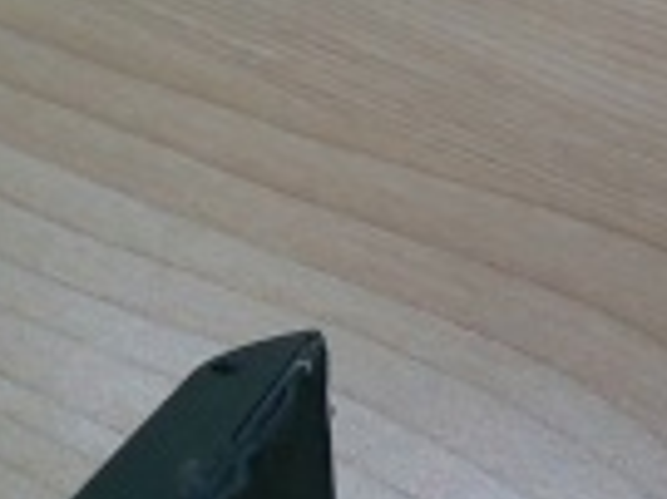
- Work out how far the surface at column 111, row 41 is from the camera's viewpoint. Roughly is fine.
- approximately 206 mm
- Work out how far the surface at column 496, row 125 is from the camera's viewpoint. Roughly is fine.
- approximately 176 mm
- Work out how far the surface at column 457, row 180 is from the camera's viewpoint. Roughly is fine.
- approximately 172 mm
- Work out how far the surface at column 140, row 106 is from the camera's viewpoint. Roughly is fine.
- approximately 195 mm
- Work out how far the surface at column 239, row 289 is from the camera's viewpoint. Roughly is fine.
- approximately 168 mm
